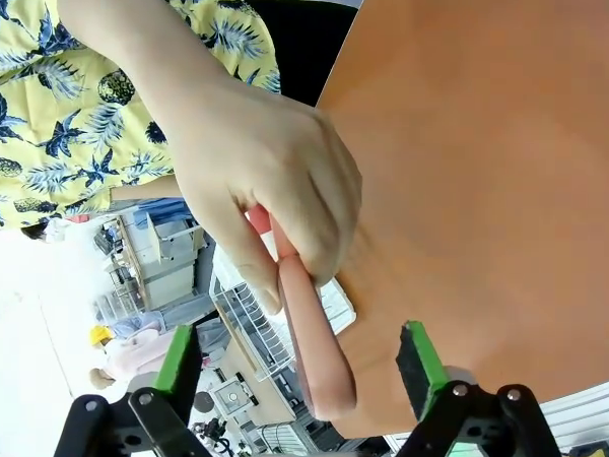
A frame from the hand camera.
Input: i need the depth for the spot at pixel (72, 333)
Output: around 453.7 centimeters
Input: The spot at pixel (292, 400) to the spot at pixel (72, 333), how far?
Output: around 433.6 centimeters
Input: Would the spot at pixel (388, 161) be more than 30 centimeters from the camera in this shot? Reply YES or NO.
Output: YES
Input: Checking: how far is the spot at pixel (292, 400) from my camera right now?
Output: around 188.1 centimeters
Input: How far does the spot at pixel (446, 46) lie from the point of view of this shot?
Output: around 36.8 centimeters
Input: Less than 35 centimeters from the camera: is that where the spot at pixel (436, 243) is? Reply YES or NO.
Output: NO
